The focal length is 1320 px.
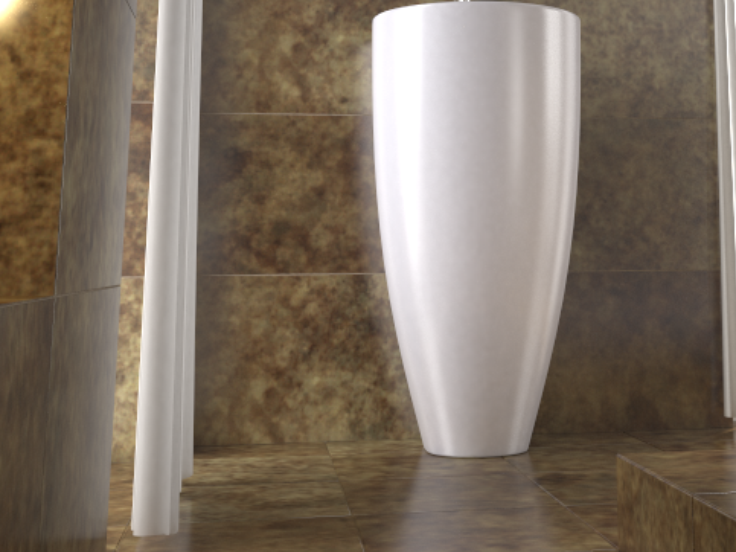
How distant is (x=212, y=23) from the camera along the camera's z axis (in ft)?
9.95

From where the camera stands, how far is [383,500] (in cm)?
232

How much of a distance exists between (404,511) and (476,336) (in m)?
0.56

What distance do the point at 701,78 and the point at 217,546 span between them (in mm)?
1721

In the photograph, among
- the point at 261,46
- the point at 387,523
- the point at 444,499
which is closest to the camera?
the point at 387,523

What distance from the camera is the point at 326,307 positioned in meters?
3.06

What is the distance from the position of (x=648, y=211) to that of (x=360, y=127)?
0.71 metres

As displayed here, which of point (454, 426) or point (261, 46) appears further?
point (261, 46)

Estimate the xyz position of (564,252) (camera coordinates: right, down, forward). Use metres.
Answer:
(0.41, -0.05, 2.77)

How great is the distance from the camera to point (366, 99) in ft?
10.1

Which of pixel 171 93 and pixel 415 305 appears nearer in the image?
pixel 171 93

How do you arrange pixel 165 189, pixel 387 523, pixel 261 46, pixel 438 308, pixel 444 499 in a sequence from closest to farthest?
pixel 165 189 → pixel 387 523 → pixel 444 499 → pixel 438 308 → pixel 261 46

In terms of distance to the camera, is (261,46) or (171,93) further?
(261,46)

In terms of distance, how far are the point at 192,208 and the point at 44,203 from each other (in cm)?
121

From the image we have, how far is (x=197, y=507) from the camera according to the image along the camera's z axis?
231 centimetres

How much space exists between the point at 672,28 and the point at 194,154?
4.25 feet

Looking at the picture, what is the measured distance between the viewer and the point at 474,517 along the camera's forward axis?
215cm

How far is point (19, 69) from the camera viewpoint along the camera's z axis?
4.08 feet

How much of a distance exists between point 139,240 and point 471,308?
700 mm

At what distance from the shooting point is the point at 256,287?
3.05 metres

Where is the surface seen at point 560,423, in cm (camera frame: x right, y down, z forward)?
(44, 33, 311)

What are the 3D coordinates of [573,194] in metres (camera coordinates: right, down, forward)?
(0.43, -0.17, 2.79)

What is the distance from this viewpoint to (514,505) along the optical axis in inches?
88.3
